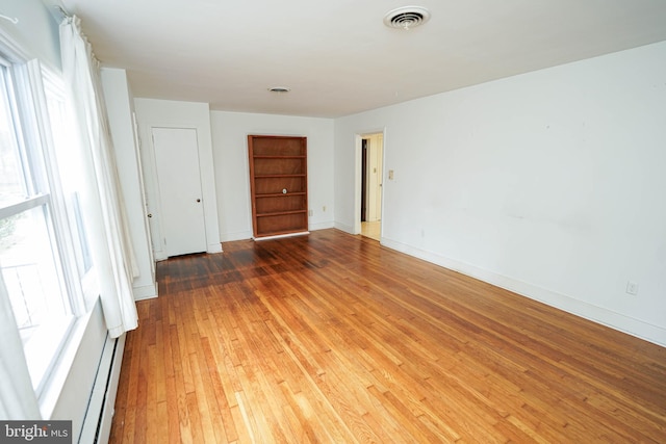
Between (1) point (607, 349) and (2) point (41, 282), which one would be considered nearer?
(2) point (41, 282)

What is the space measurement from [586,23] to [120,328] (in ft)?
12.9

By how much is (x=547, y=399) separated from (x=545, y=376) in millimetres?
246

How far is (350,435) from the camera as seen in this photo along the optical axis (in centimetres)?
161

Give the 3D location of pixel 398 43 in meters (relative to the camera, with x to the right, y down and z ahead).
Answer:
(0.50, -1.38, 2.22)

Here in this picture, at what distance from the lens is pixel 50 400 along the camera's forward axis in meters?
1.15

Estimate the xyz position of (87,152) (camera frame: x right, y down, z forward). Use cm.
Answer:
(-164, -47, 192)

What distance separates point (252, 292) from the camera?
11.1 ft

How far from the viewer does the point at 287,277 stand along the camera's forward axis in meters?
3.83

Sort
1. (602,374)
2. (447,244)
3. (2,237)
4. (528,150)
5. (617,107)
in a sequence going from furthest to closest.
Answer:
(447,244) → (528,150) → (617,107) → (602,374) → (2,237)

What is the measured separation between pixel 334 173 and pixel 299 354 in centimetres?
472

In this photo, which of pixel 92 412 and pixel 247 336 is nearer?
pixel 92 412

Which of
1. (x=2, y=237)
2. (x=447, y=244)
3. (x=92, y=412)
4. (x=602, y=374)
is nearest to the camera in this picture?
(x=2, y=237)

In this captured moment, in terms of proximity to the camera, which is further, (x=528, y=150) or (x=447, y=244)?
(x=447, y=244)

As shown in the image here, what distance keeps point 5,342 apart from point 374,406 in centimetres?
174

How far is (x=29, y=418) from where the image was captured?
91 centimetres

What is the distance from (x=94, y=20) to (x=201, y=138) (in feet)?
8.91

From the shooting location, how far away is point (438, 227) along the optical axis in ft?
13.9

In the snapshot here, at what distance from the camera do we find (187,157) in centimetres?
454

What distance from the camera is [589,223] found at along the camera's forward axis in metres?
2.72

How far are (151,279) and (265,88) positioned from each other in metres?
2.62

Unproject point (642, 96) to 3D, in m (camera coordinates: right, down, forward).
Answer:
(2.54, -1.03, 2.36)

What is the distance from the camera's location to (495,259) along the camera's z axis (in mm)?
3529
